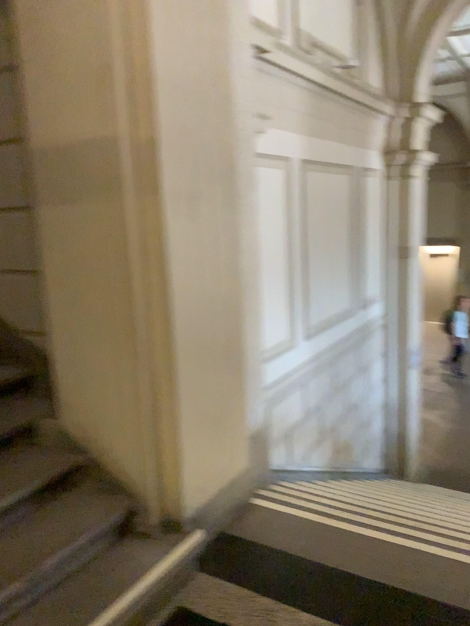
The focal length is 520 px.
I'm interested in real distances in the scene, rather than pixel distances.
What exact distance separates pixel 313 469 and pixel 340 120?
3.18 meters

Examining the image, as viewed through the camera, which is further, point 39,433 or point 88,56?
point 39,433

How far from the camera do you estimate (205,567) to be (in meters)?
2.25

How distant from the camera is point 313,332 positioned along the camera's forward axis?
4488 millimetres

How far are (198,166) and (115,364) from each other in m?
0.91

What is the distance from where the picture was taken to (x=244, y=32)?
2.74 m

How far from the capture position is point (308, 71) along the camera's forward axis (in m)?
3.91

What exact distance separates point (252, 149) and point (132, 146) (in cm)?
114

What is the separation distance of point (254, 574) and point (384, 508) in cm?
124

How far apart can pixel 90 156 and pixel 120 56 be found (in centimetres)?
39

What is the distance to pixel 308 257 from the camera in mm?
4305

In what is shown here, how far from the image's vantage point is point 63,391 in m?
2.44

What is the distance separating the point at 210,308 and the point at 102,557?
3.69 ft

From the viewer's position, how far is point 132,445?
2.24 meters

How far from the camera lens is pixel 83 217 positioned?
2.16 meters

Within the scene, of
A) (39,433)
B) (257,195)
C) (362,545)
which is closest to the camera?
(362,545)

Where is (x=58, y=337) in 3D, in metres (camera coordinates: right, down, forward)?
(-0.80, 0.12, 2.37)

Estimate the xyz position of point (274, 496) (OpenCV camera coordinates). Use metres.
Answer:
(0.22, 1.05, 2.97)

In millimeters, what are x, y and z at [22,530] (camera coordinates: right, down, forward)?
(-858, 881, 2104)

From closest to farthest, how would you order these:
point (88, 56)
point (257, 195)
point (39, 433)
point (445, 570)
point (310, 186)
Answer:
1. point (88, 56)
2. point (445, 570)
3. point (39, 433)
4. point (257, 195)
5. point (310, 186)

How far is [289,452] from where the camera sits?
13.8ft

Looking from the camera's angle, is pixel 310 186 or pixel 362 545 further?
pixel 310 186
